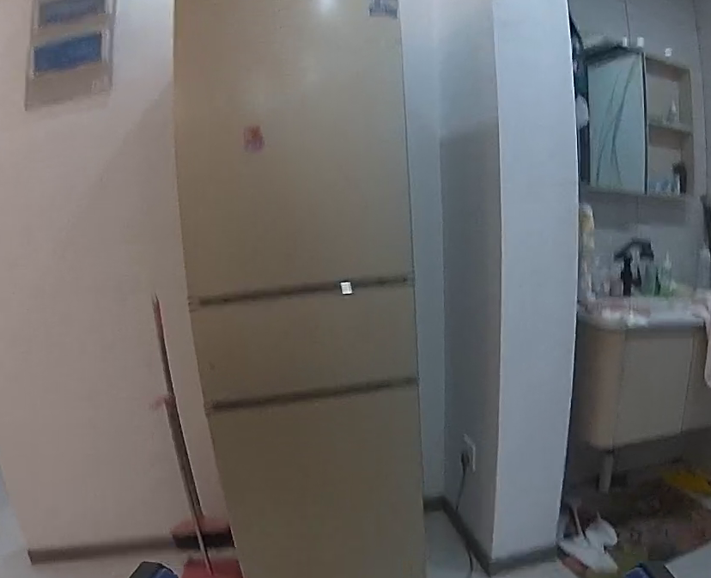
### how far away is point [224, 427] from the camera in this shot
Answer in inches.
46.6 in.

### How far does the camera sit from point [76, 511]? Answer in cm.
Its depth is about 161.9 cm.

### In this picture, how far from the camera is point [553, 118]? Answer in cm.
Looks like 130.7 cm.

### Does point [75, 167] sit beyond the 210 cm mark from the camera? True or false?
False

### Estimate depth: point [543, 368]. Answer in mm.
About 1390 mm from the camera.

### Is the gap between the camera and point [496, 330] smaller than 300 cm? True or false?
True

